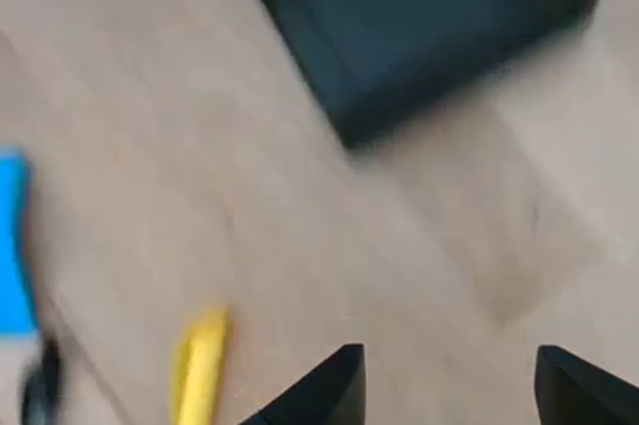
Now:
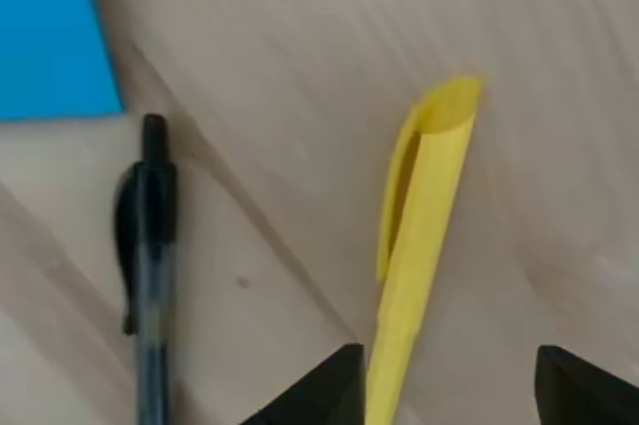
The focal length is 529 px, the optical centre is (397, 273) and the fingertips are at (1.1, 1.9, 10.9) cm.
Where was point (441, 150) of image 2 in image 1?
[204, 350]
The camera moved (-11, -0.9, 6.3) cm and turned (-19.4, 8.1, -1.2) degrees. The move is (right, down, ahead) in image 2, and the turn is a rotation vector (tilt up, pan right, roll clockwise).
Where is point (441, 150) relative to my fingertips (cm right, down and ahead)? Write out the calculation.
Match in image 1: (204, 350)
Lens distortion: small
With the camera's turn undone = (204, 350) rotated by (19.4, -8.1, 1.2) degrees = (111, 163)
Parallax in x = 111 - 441 = -330 px
Pixels from centre = 111 - 397 = -286 px
Depth = (focal length × move right - pixels from centre × move ahead) / parallax = (529 × (-11) - (-286) × 6.3) / (-330) = (-5819 - (-1801.8)) / (-330) = -4017.2 / (-330) = 12.2 cm
Right of the camera = (x - centre x) × depth / focal length = (441 - 397) × 12.2 / 529 = 1.0 cm
Down from the camera = (y - centre y) × depth / focal length = (150 - 273) × 12.2 / 529 = -2.8 cm
Offset = (right, down, depth) - fingertips = (1.0, -2.8, 12.2) - (1.1, 1.9, 10.9) = (-0.1, -4.7, 1.3) cm
Would closing now pinch that exact spot? no
